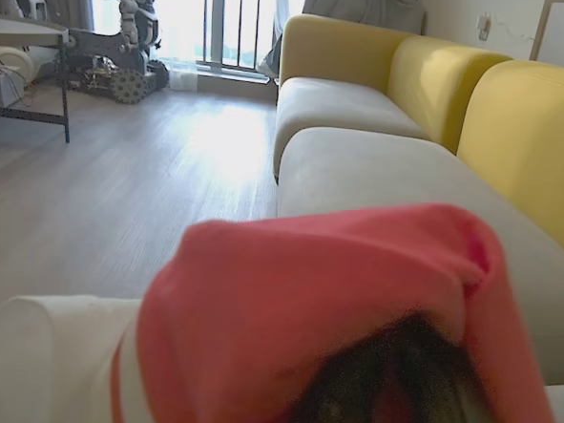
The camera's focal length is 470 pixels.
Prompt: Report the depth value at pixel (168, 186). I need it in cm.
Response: Looks like 185 centimeters.

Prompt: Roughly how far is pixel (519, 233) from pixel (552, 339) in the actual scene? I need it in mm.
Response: Estimated: 300 millimeters.

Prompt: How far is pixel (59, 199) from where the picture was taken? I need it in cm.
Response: 170 centimeters or so.

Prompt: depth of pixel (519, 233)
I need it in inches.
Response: Roughly 34 inches from the viewpoint.

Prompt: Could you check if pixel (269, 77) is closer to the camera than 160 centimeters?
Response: No.

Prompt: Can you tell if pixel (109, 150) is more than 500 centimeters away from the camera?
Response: No.

